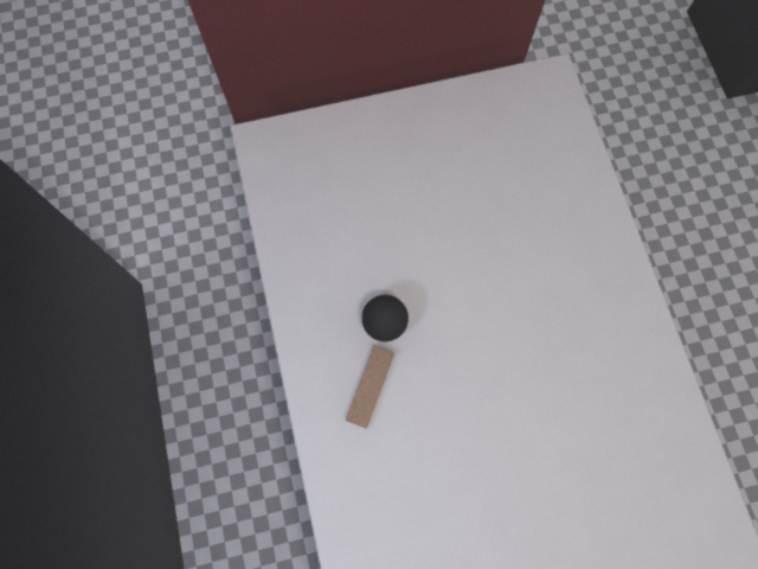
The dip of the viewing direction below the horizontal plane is 73 degrees.
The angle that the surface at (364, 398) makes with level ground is 0 degrees.
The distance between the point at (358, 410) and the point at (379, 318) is 0.132 meters.
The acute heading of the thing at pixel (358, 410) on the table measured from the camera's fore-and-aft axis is 20 degrees.
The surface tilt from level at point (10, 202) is 90 degrees.
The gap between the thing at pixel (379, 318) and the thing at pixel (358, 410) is 0.009 meters.
